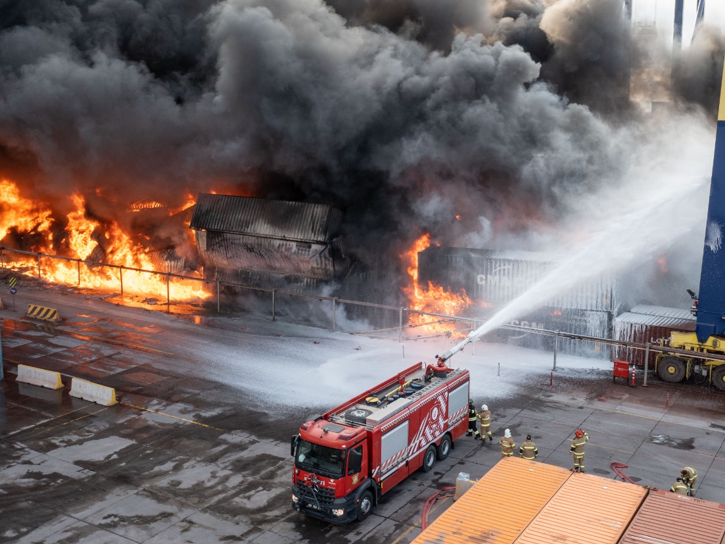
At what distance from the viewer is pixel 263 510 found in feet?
52.8

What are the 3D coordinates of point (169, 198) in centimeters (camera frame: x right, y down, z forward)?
(-1010, -386, 3951)

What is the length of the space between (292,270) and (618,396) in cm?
1594

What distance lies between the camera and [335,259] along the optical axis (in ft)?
109

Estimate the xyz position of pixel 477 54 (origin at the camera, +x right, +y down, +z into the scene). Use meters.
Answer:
(4.84, -9.14, 31.40)

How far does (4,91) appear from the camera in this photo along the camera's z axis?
36.6m

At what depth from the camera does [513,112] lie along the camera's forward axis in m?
30.8

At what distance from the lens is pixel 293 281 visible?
33839mm

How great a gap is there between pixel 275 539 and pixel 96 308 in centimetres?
2096

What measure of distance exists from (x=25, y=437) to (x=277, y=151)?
18.3m

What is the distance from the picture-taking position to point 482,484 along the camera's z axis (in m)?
13.1

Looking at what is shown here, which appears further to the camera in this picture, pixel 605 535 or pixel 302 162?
pixel 302 162

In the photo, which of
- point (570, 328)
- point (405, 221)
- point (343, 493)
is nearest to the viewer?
point (343, 493)

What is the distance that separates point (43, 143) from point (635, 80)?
31507mm

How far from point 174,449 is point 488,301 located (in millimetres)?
13961

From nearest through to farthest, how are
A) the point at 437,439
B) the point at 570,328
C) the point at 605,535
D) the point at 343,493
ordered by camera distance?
the point at 605,535
the point at 343,493
the point at 437,439
the point at 570,328

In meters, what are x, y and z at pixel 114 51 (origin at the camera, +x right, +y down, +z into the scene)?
(-12.62, -11.22, 38.20)

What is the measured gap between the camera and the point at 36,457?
61.6ft

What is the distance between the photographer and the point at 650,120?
36663 millimetres

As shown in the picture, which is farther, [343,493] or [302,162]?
[302,162]

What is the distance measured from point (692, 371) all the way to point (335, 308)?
13.6 m

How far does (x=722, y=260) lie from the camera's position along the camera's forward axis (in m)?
23.9
